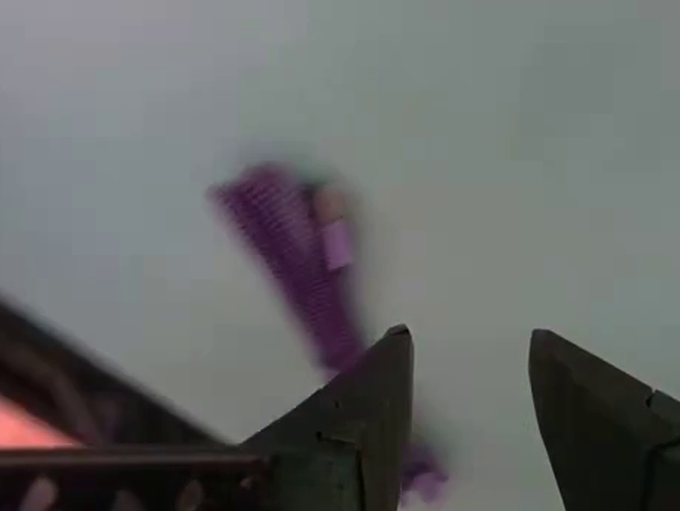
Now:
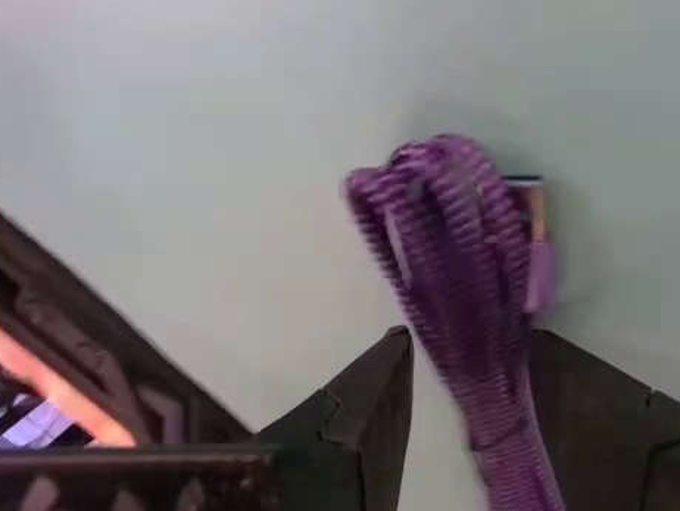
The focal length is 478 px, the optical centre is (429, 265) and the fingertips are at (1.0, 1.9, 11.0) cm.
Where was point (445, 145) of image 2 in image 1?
[271, 168]
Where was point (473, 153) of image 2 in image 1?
[289, 173]
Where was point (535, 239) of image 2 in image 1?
[325, 222]
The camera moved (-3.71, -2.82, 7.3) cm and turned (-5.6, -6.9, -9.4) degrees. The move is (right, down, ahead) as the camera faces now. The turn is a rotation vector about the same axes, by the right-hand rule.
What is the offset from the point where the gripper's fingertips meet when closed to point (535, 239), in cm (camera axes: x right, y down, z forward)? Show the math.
Match in image 1: (325, 222)
Lens distortion: small
Corrected for the turn = (325, 222) rotated by (5.6, 6.9, 9.4) degrees = (395, 164)
Shift in x = 395 - 535 = -140 px
Pixels from centre = 395 - 429 = -34 px
Depth = (focal length · move right - pixels from centre · move ahead) / shift = (478 · (-3.71) - (-34) · 7.3) / (-140) = (-1773.38 - (-248.2)) / (-140) = -1525.18 / (-140) = 10.9 cm
Right of the camera = (x - centre x) · depth / focal length = (535 - 429) · 10.9 / 478 = 2.4 cm
Down from the camera = (y - centre y) · depth / focal length = (239 - 265) · 10.9 / 478 = -0.6 cm
Offset = (right, down, depth) - fingertips = (2.4, -0.6, 10.9) - (1.0, 1.9, 11.0) = (1.4, -2.5, -0.1) cm
Would closing now pinch that exact spot? no
